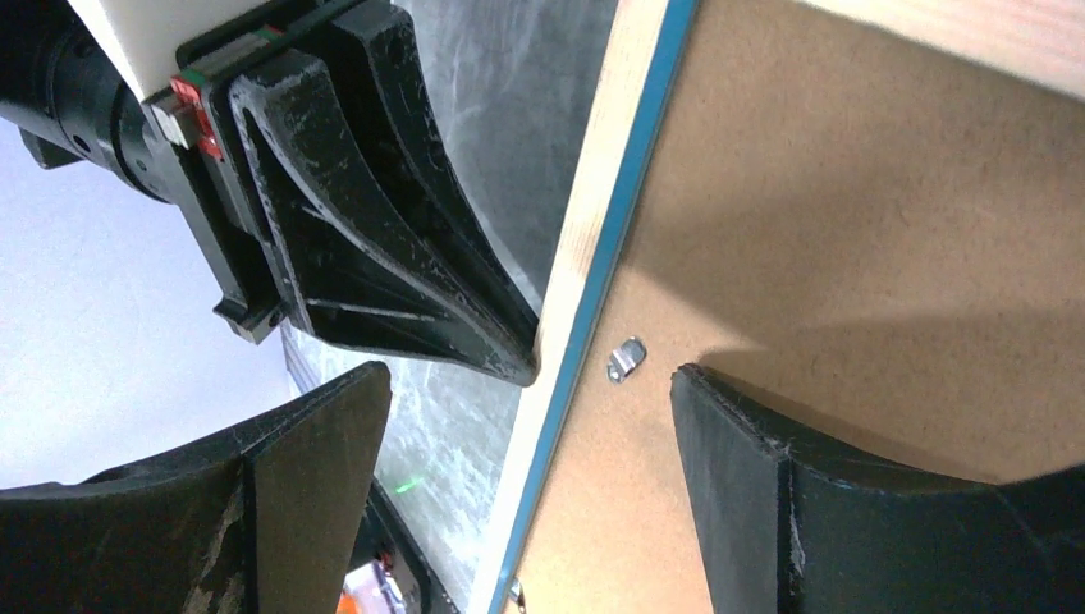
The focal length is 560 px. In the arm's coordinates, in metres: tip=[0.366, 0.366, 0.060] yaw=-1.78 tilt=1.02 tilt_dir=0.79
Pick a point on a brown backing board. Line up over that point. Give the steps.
Brown backing board: at (852, 265)
Going straight down, the gripper lands at: (628, 340)
Offset right in the image ~ 0.059 m
Offset up in the image ~ 0.039 m
Image right, in the arm's axes = (cos(yaw), sin(yaw)) = (cos(-1.78), sin(-1.78)) = (-0.208, -0.978)
Image up, in the arm's axes = (-sin(yaw), cos(yaw)) = (0.978, -0.208)
Move = offset right * image right + offset up * image up = 0.059 * (-0.208, -0.978) + 0.039 * (0.978, -0.208) = (0.026, -0.066) m
New position = tip + move = (0.366, 0.366) + (0.026, -0.066) = (0.392, 0.300) m
Distance to move = sqrt(0.026**2 + (-0.066)**2) = 0.071 m
Already lined up (within 0.02 m)? 0.071 >= 0.02, so no
